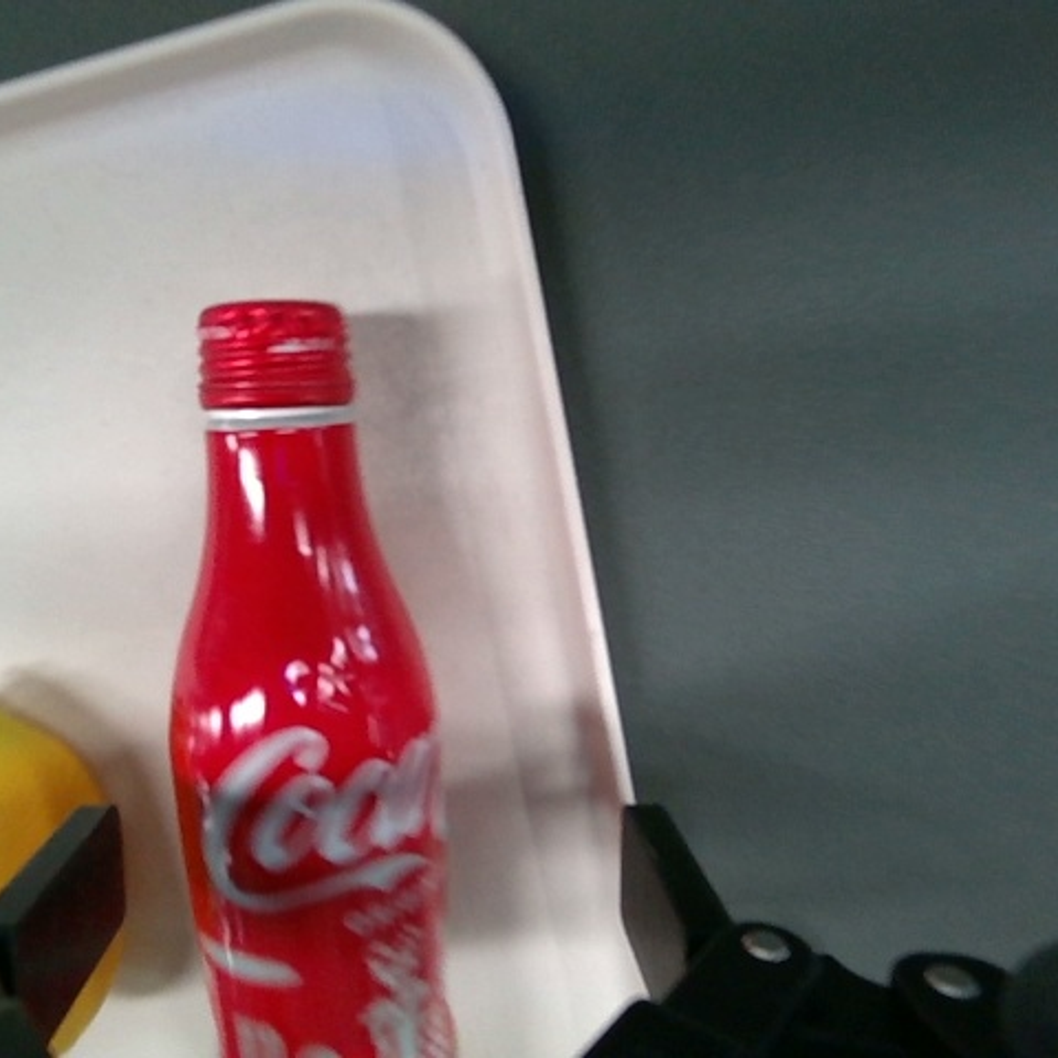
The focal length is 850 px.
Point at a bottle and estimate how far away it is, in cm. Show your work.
Pixel: (307, 730)
Edges: (174, 689), (427, 675)
Apparent size = sqrt((427 - 174)^2 + (689 - 675)^2) = 253 px
Actual size: about 4.5 cm
Depth = focal length * actual size / apparent size = 850 * 4.5 / 253 = 15.1 cm
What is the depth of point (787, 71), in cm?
16.3
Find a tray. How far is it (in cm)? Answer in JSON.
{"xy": [34, 331], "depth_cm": 18.7}
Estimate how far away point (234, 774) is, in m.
0.141
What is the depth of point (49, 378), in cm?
18.8
